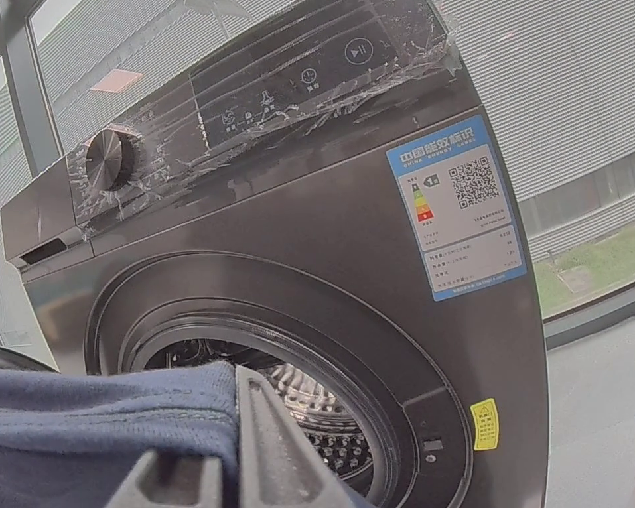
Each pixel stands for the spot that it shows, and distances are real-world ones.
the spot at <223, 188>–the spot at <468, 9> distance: 0.95 m
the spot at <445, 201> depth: 0.23 m
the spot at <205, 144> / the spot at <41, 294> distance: 0.35 m
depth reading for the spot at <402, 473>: 0.31 m
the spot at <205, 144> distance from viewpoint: 0.24 m
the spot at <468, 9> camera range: 0.80 m
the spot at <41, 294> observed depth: 0.38 m
